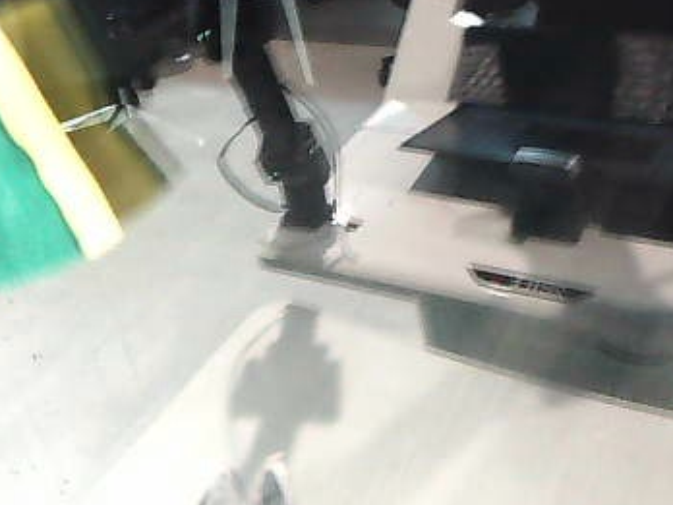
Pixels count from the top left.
### how much do we shift the wrist sideways to center the fingers on the sponge at (10, 148)
Measure in mm. Count left as positive.
131

